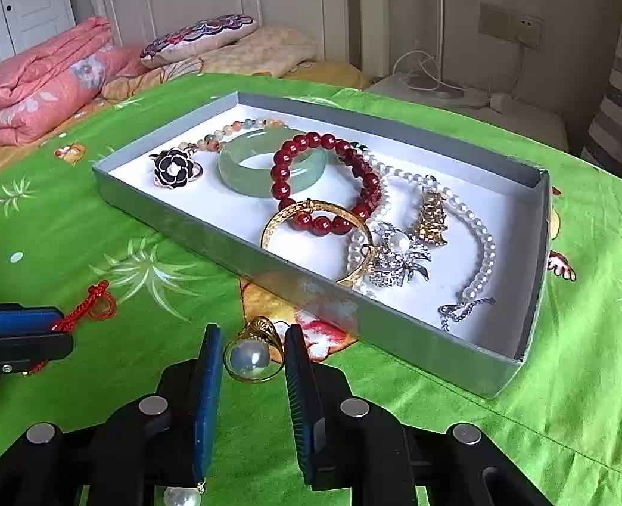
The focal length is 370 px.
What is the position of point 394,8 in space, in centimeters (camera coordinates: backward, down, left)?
(-86.1, -68.5, -26.5)

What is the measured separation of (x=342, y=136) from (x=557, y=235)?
19.0 cm

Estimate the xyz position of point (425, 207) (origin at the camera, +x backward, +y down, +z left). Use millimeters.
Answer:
(-226, -28, -74)

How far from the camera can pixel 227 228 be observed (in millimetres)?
224

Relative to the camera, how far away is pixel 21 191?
0.914 ft

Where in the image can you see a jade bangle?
(271,164)

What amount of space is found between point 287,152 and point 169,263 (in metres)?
0.102

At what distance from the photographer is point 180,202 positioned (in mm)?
245

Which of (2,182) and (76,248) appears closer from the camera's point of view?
(76,248)

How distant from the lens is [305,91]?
0.411m

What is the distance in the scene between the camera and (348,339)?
0.168 m

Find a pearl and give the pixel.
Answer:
(253, 353)

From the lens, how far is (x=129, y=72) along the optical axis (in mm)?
1036

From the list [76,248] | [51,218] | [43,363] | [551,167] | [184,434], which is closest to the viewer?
[184,434]

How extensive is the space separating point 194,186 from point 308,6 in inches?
39.33

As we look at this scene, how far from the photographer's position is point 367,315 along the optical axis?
15.1 cm

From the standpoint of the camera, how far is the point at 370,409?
0.079 metres

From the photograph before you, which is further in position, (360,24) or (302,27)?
(302,27)

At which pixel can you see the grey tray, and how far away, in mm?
(310, 286), 161 mm

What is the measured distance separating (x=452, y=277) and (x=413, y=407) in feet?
0.258
